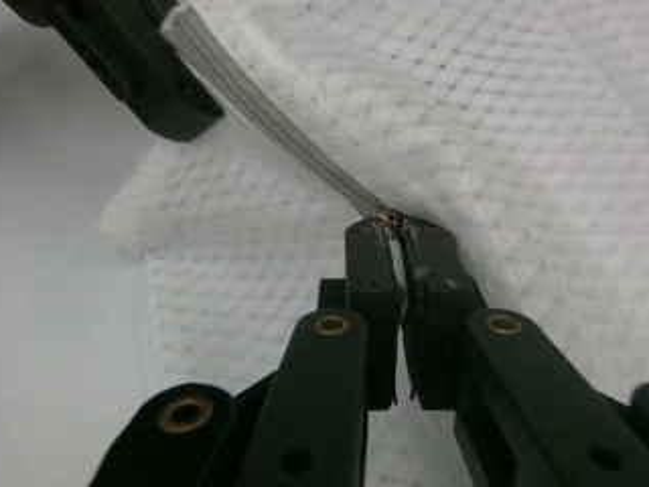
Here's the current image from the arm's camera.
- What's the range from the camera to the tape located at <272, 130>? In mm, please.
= 100
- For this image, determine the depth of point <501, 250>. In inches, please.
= 3.7
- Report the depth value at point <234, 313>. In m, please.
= 0.139
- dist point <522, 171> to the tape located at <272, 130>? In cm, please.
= 7.2
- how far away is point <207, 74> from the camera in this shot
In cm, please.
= 11.3
